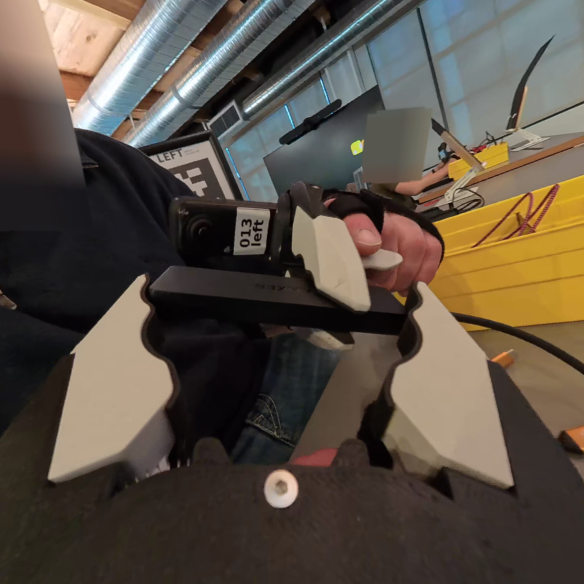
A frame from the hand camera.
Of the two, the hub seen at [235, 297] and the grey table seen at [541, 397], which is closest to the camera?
the hub
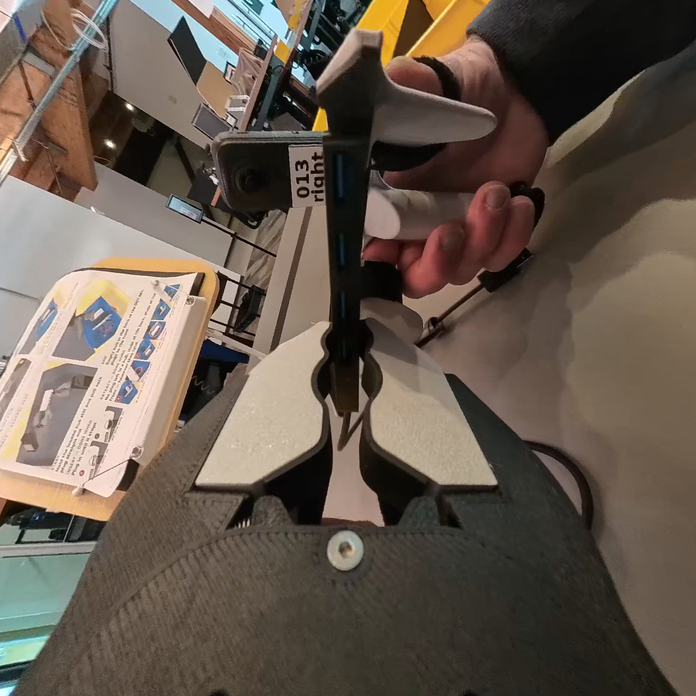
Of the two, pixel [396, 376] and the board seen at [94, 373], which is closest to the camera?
pixel [396, 376]
